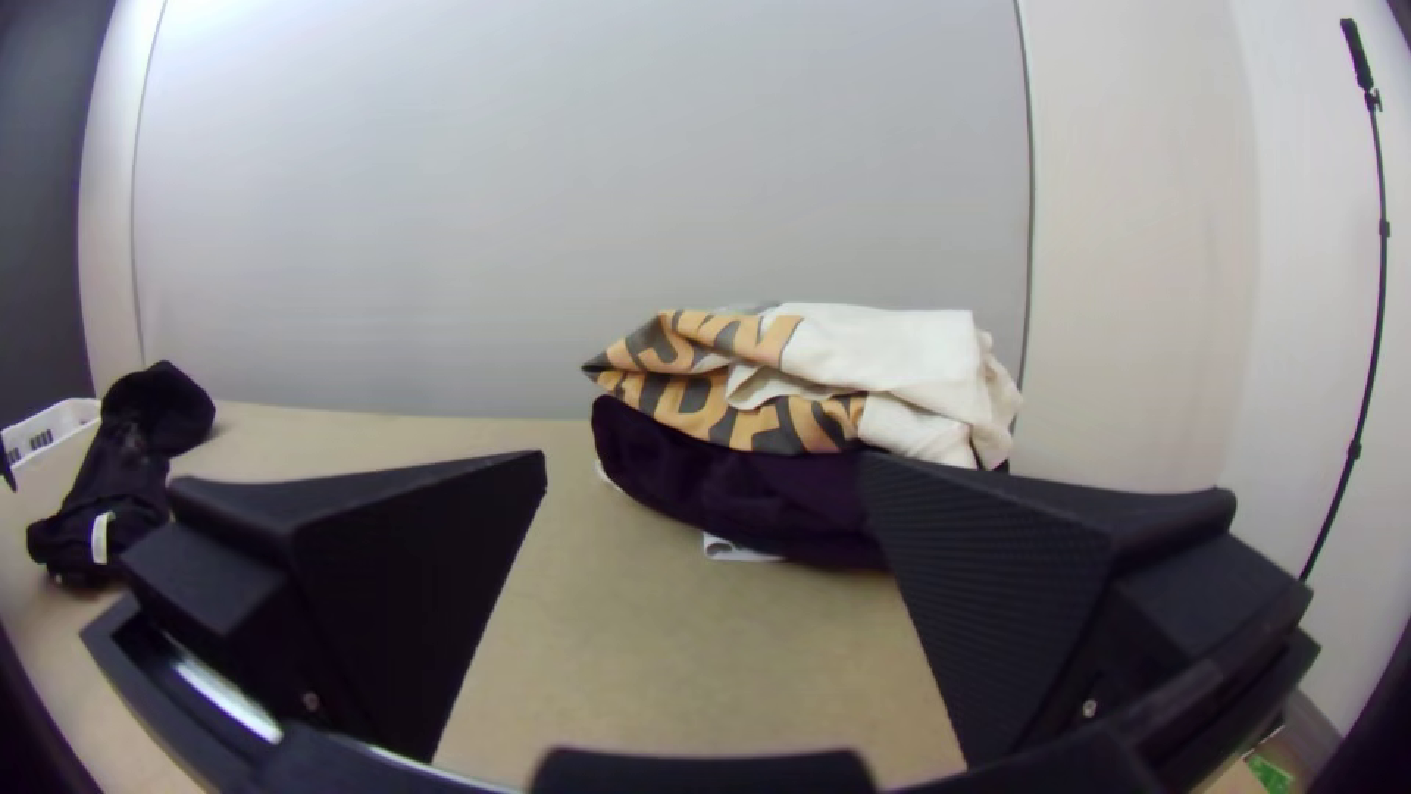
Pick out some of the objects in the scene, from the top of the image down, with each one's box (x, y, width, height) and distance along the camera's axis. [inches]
dark purple folded cloth: [592, 396, 294, 173]; 11.2 in
black fabric item: [863, 454, 372, 311]; 2.2 in

